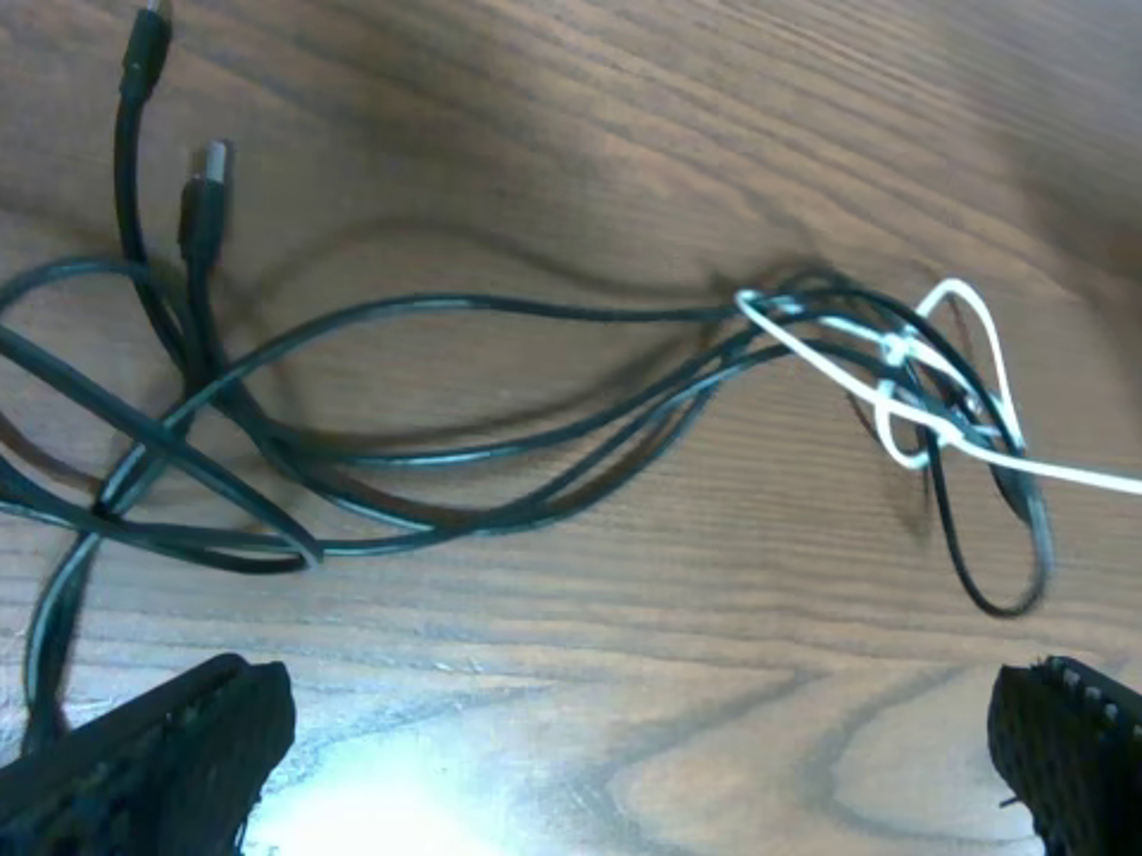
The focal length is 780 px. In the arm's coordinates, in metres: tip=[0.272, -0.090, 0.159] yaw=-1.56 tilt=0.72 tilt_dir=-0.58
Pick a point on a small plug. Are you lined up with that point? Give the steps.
Small plug: pixel (148, 46)
Going straight down, the gripper lands at: (409, 594)
Offset right in the image ≈ -0.084 m
Offset up in the image ≈ 0.162 m
Image right, in the arm's axes = (cos(yaw), sin(yaw)) = (cos(-1.56), sin(-1.56)) = (0.011, -1.000)
Image up, in the arm's axes = (-sin(yaw), cos(yaw)) = (1.000, 0.011)
Move = offset right * image right + offset up * image up = -0.084 * (0.011, -1.000) + 0.162 * (1.000, 0.011) = (0.161, 0.086) m
Target = tip + move = (0.272, -0.090) + (0.161, 0.086) = (0.433, -0.004) m
Length of the move = sqrt(0.161^2 + 0.086^2) = 0.183 m
Lined up (within 0.02 m)? 0.183 >= 0.02, so no
